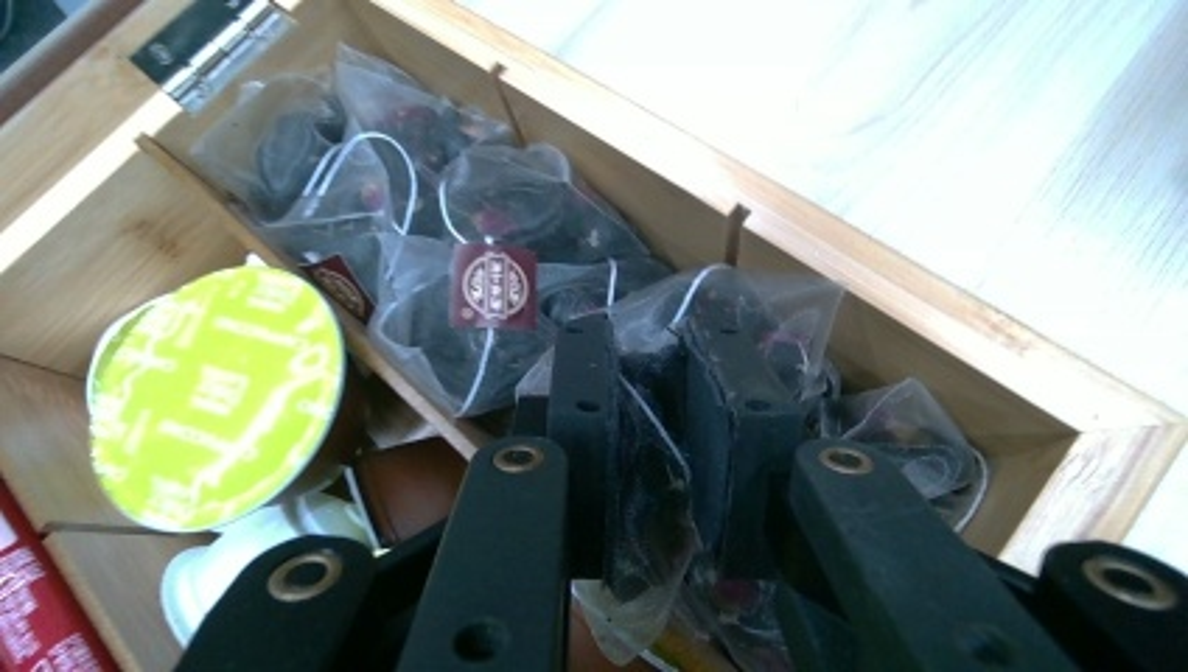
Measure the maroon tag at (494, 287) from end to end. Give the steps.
Actual size ~ 1.9 cm
Endpoints: (452, 287), (533, 287)
Size in pixels = 533 - 452 = 81 px
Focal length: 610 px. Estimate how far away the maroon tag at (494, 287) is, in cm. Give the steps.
Depth = focal length * actual size / size in pixels = 610 * 1.9 / 81 = 14.3 cm
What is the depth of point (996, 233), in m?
0.19
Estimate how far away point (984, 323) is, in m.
0.11
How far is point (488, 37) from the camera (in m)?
0.15
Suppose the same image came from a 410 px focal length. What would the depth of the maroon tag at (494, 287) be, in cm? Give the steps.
Depth = focal length * actual size / size in pixels = 410 * 1.9 / 81 = 9.6 cm
